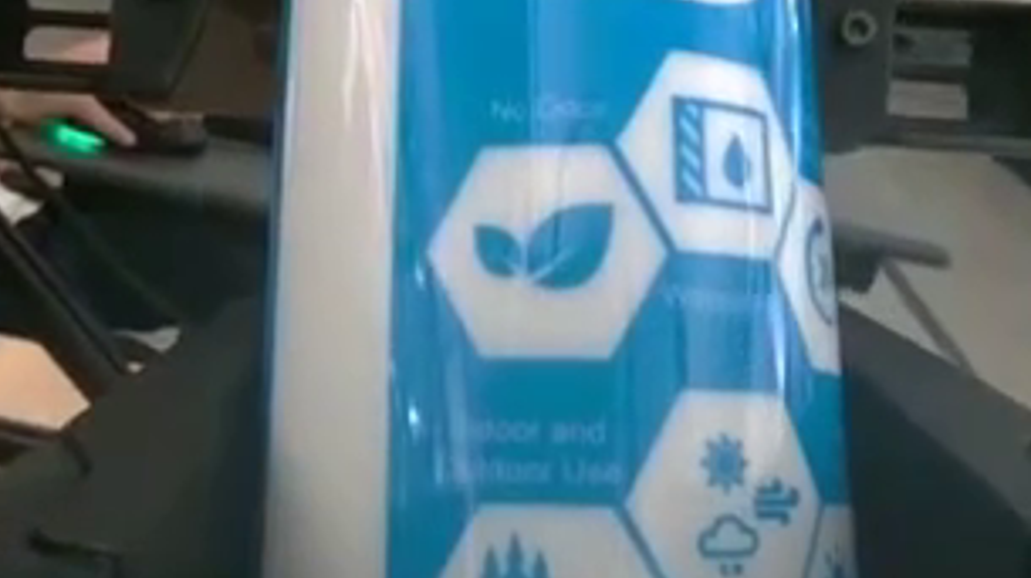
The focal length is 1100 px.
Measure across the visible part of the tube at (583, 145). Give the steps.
True span ≈ 4.3 cm
Edges: (282, 145), (819, 145)
Span in pixels = 819 - 282 = 537 px
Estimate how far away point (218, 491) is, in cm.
7.7
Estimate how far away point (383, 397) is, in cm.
7.7
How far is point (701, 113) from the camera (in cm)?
8.2
